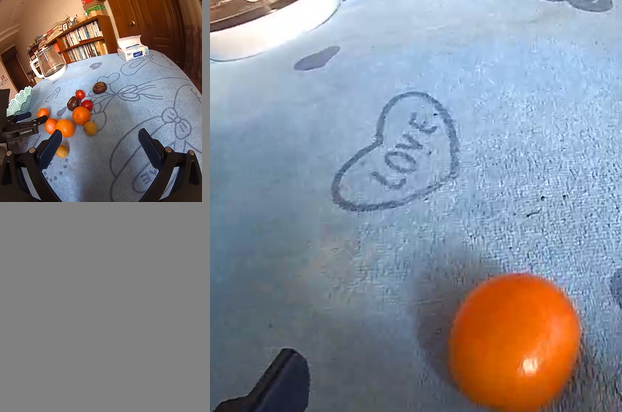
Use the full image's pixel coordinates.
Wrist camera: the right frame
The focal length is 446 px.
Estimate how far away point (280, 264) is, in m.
0.17
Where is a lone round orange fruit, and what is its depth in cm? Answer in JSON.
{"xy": [514, 342], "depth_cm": 11.1}
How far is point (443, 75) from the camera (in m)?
0.25
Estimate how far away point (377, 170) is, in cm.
20.0
